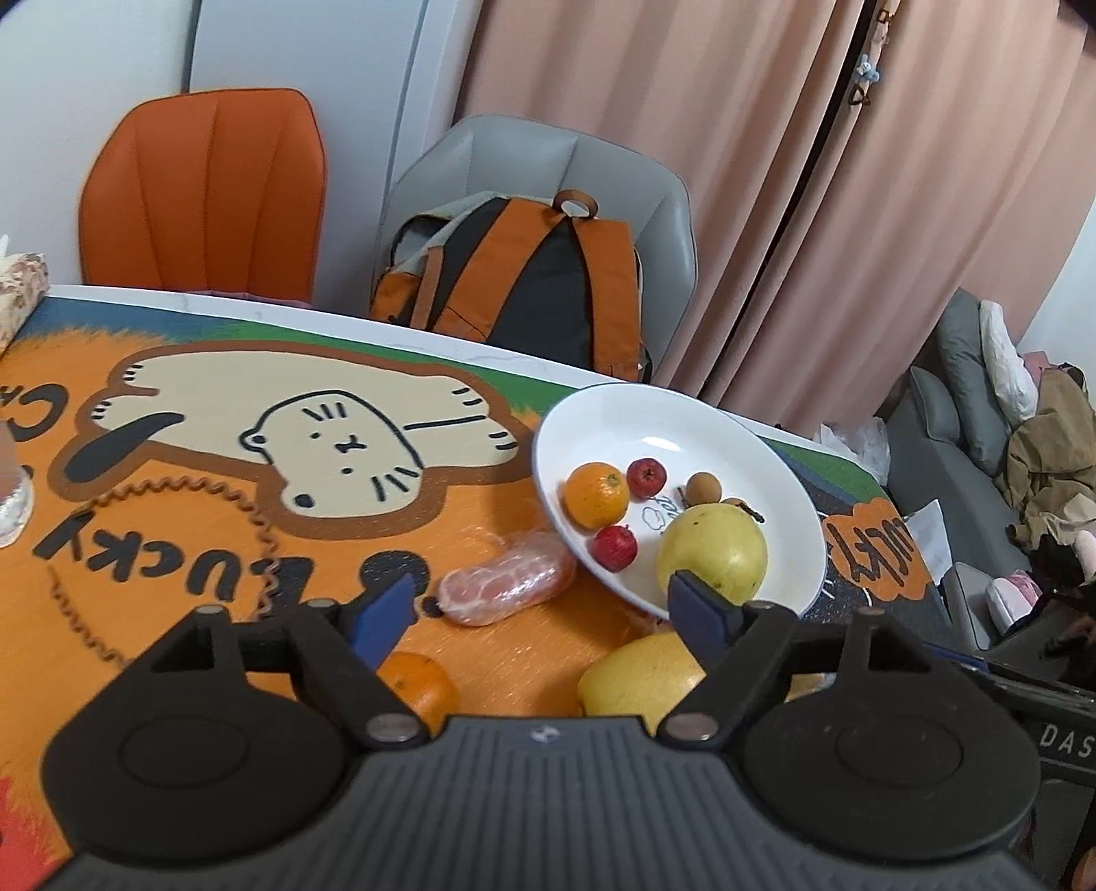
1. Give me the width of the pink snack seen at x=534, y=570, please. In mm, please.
28 millimetres
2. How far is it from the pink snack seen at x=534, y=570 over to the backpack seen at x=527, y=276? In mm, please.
471 millimetres
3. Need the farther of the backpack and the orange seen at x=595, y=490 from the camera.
The backpack
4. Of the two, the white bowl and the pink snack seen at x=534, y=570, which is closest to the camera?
The pink snack
